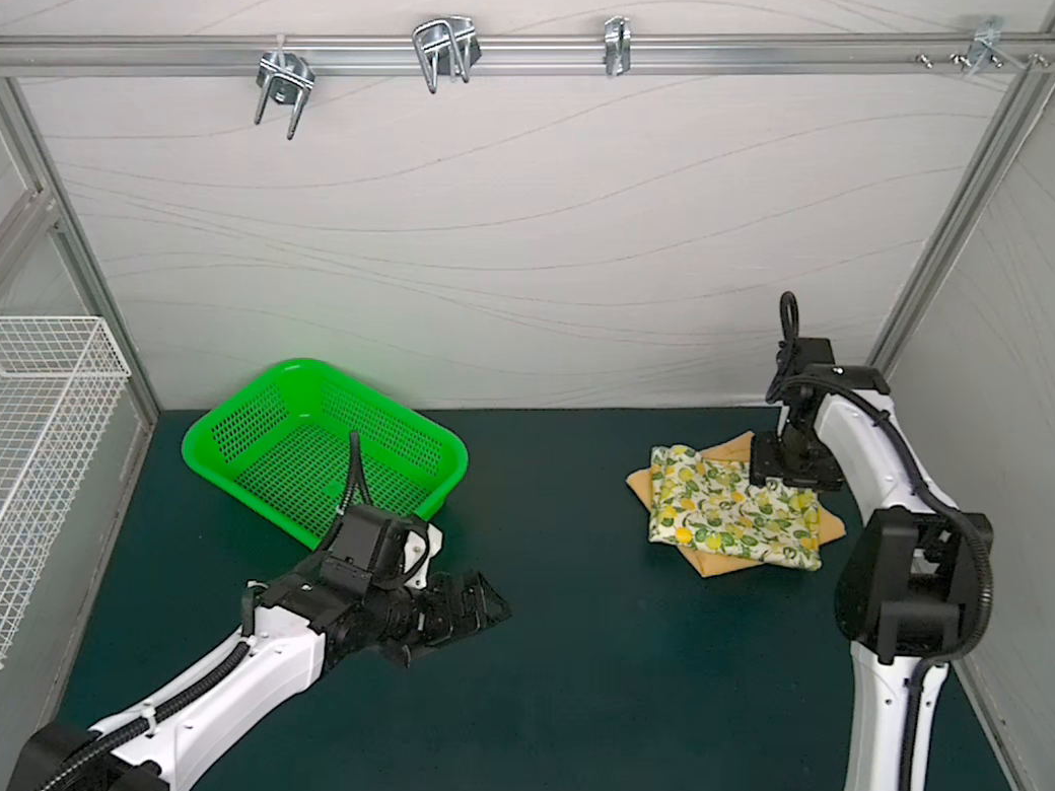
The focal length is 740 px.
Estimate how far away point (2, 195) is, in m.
0.89
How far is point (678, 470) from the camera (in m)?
1.09
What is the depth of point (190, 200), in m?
0.97
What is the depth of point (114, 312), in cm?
110.0
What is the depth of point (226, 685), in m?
0.51
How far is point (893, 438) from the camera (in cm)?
70.4
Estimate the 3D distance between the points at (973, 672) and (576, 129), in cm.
88.3
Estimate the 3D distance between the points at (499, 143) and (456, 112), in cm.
6.5
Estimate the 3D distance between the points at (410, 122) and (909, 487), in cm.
68.8
